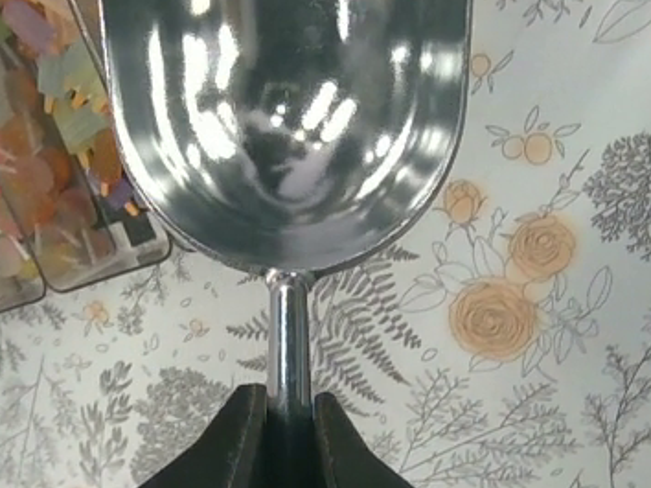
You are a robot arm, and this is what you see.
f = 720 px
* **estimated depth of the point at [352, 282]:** 355 mm
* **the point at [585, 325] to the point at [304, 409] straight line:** 232 mm
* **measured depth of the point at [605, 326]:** 320 mm
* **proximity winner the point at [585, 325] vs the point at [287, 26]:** the point at [287, 26]
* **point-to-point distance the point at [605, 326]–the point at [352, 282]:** 117 mm
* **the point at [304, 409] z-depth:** 124 mm
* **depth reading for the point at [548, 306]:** 326 mm
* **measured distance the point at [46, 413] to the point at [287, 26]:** 405 mm
